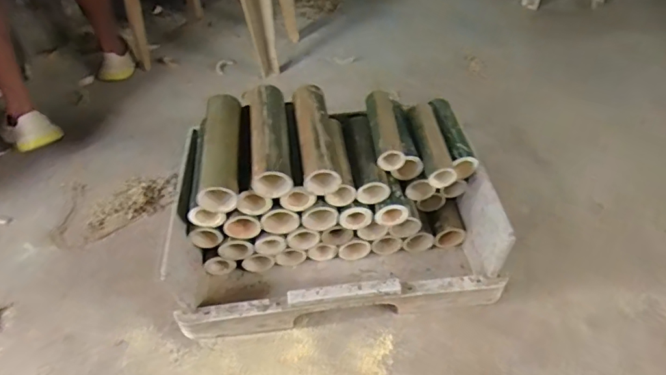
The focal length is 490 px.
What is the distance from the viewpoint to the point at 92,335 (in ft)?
3.069

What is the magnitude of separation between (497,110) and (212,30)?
97.9 centimetres

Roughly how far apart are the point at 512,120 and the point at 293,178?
81.2 cm

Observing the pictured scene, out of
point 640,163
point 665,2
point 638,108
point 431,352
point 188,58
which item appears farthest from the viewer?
point 665,2

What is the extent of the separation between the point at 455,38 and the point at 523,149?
54.1 centimetres

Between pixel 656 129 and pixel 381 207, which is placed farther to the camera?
pixel 656 129

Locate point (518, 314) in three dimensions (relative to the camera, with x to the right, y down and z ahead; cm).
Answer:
(35.1, 23.9, 91.9)

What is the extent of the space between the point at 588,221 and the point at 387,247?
0.463m

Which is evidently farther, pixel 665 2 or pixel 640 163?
pixel 665 2

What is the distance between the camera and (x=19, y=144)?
1.182 m

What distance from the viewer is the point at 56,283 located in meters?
1.009

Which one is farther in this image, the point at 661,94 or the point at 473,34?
the point at 473,34

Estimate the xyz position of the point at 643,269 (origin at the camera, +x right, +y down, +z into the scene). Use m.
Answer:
(0.646, 0.171, 1.011)

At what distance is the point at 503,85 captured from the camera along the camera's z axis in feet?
4.820

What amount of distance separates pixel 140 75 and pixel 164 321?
2.808ft

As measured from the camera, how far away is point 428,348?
0.879m

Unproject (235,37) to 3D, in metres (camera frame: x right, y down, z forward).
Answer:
(-0.336, -0.515, 1.671)

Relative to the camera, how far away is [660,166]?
3.968 ft

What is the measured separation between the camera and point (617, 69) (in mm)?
1506

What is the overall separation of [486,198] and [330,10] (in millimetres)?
1135

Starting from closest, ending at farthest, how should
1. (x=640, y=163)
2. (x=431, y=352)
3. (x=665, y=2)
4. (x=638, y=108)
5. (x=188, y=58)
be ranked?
(x=431, y=352), (x=640, y=163), (x=638, y=108), (x=188, y=58), (x=665, y=2)

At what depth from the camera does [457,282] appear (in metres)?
0.904

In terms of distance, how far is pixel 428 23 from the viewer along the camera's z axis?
5.535ft
